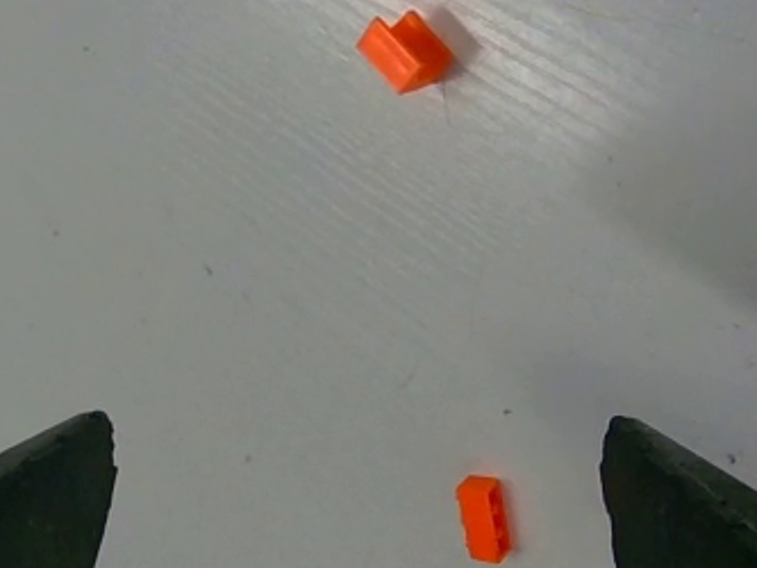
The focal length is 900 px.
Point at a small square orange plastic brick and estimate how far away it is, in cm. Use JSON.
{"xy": [483, 494], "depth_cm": 24.9}
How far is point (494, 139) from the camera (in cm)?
21.3
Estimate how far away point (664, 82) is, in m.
0.187
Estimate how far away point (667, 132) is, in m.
0.191
